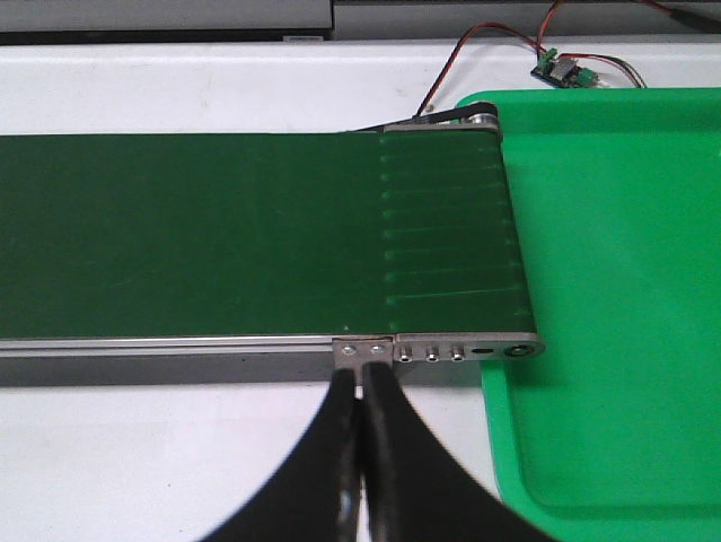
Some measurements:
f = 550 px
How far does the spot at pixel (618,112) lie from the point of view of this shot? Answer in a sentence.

The spot at pixel (618,112) sits 44.5 cm from the camera.

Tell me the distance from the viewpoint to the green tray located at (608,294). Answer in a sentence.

Measured from the camera, the green tray located at (608,294) is 38.5 cm away.

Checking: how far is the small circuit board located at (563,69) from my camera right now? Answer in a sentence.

The camera is separated from the small circuit board located at (563,69) by 49.0 cm.

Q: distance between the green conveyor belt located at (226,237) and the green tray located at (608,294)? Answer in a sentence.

distance from the green conveyor belt located at (226,237) to the green tray located at (608,294) is roughly 25.8 cm

